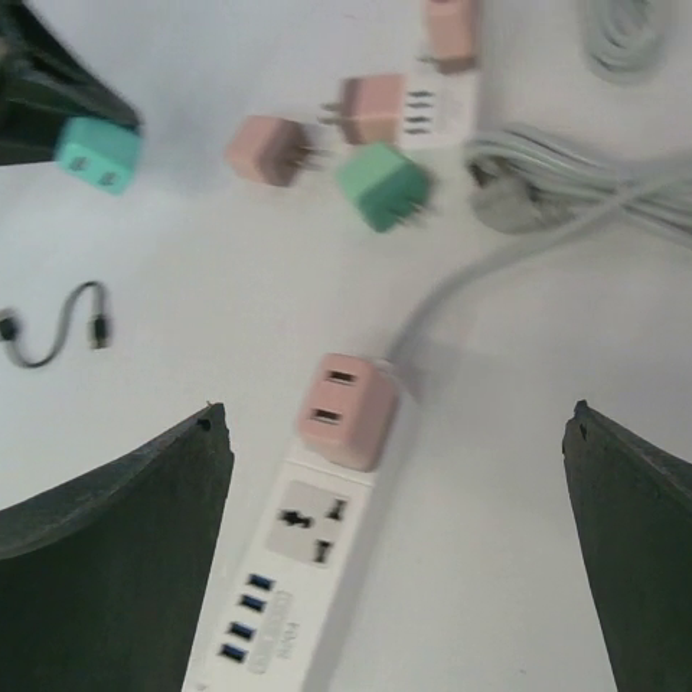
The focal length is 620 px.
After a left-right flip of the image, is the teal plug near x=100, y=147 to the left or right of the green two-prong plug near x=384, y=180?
Right.
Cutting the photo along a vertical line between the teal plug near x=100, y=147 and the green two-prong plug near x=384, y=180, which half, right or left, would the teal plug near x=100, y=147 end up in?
Left.
